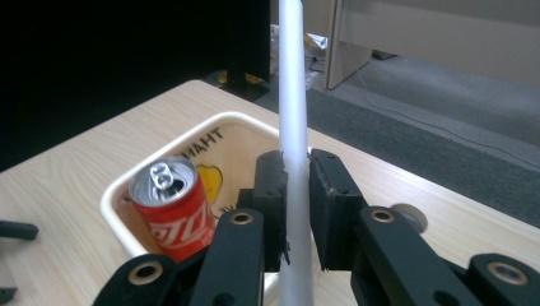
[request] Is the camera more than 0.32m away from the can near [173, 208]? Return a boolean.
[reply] False
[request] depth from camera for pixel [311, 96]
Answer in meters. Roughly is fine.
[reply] 1.7m
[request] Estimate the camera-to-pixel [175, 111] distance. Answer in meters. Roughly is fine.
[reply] 0.6m
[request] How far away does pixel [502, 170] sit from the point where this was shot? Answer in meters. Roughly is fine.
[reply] 1.2m
